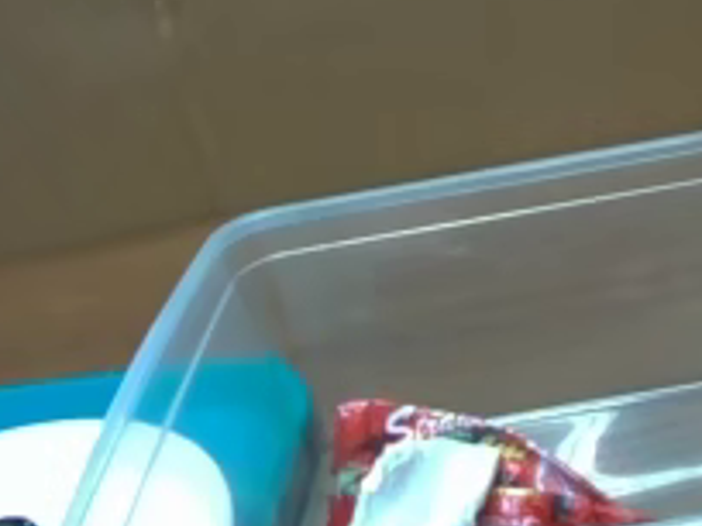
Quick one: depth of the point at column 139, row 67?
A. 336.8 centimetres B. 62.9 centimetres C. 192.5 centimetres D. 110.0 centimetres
B
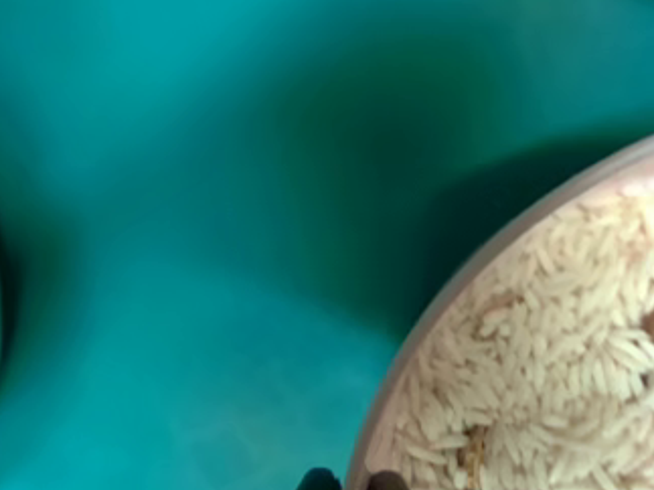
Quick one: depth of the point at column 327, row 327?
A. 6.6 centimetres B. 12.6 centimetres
B
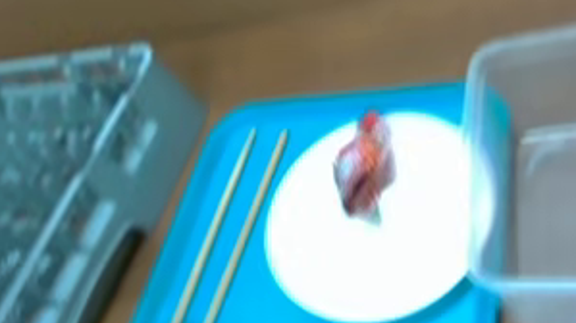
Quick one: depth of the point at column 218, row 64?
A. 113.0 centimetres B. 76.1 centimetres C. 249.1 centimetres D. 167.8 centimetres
B
